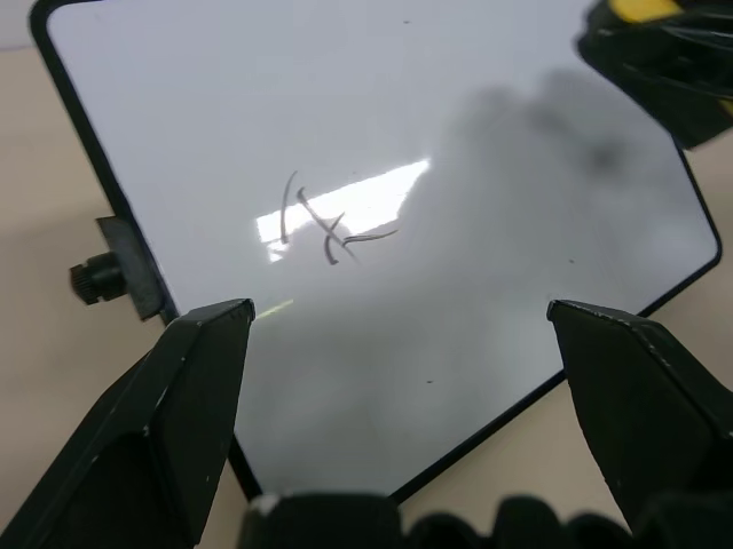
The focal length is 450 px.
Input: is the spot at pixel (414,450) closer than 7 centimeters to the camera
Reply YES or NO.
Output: NO
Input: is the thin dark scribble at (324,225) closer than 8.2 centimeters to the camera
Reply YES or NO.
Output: NO
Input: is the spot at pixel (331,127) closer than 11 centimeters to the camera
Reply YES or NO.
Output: NO
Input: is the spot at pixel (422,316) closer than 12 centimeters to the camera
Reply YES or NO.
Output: NO
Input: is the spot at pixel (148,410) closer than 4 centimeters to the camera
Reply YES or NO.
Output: NO
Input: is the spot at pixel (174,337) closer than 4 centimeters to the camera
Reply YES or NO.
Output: NO
